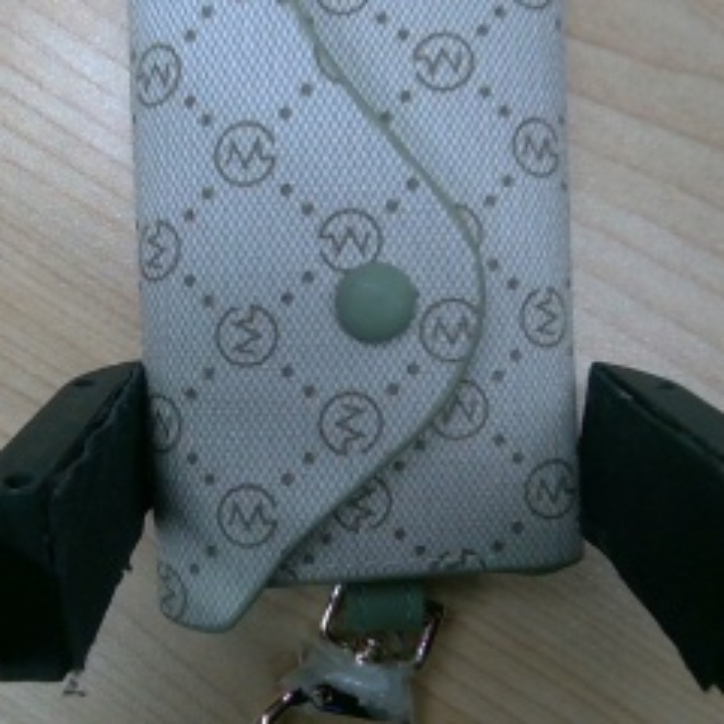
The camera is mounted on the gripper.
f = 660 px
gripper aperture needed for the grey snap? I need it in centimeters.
~1.1 cm

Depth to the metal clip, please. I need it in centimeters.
~10.3 cm

